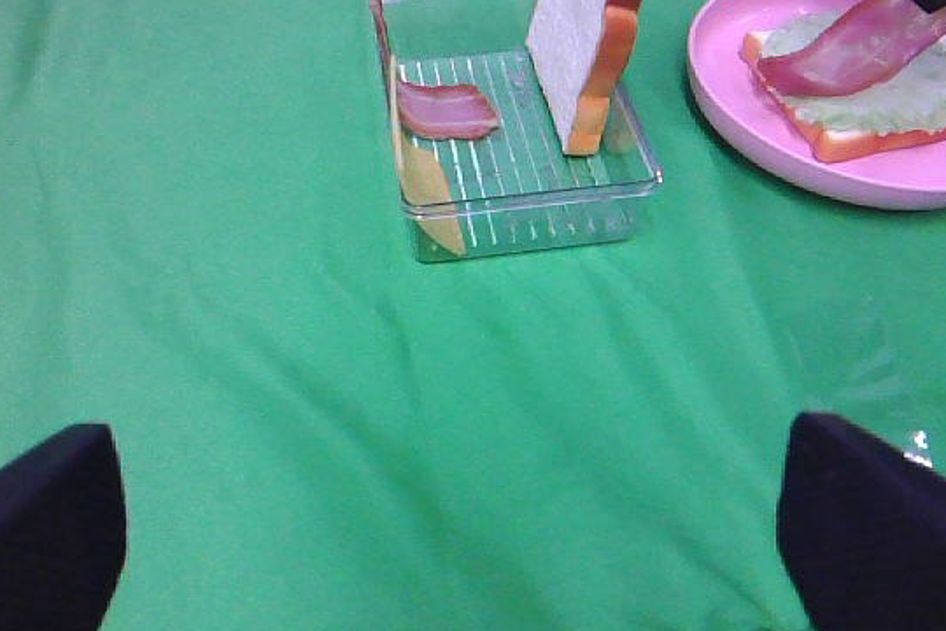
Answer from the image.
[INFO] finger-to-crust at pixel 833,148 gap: 44.2 cm
